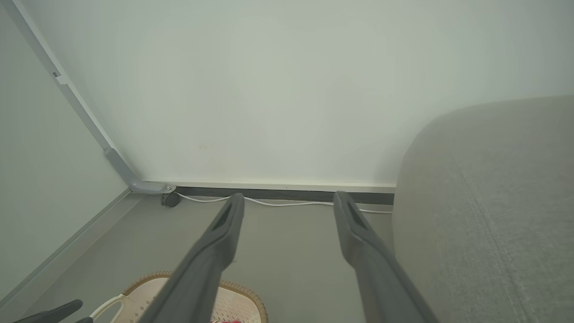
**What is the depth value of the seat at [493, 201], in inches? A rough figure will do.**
The camera is 7 inches from the seat at [493, 201].

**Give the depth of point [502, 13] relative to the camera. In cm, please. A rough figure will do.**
38 centimetres.

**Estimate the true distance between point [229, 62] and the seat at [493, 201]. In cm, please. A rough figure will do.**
Roughly 56 centimetres.

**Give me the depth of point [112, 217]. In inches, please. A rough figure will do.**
About 32 inches from the camera.

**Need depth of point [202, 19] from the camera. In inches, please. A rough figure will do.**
The depth is 20 inches.

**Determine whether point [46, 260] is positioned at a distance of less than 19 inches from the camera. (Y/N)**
N

